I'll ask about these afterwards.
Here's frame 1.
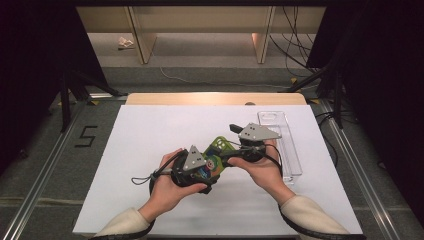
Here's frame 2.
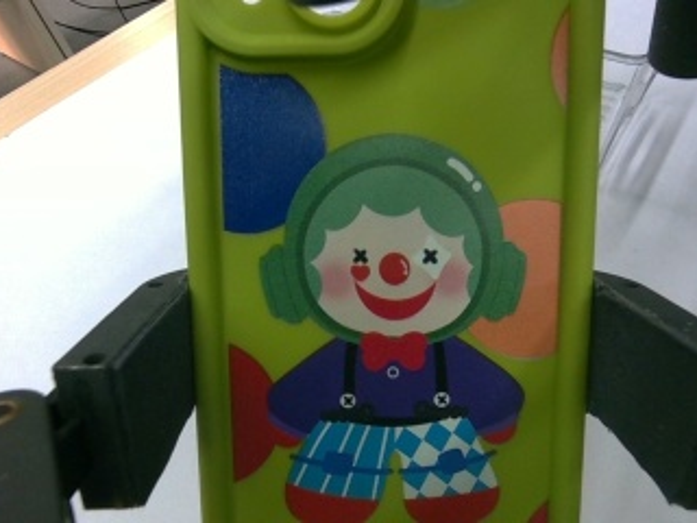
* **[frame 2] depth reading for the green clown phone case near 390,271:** 8cm
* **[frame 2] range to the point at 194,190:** 8cm
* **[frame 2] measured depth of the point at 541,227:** 8cm
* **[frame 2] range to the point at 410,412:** 8cm
